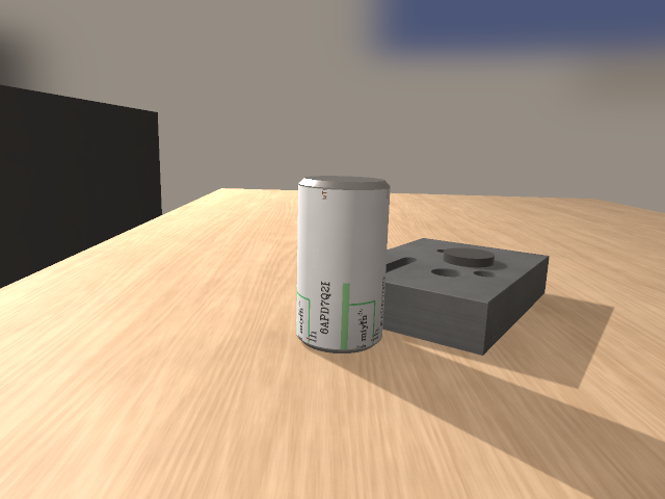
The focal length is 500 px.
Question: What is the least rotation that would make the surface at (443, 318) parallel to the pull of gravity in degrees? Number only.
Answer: 0

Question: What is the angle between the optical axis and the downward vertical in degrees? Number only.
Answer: 78

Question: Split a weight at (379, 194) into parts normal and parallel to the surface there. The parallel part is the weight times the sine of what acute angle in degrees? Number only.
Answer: 90

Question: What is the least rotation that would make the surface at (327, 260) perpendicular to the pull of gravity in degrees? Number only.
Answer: 90

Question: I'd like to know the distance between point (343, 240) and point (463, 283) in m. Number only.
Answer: 0.122

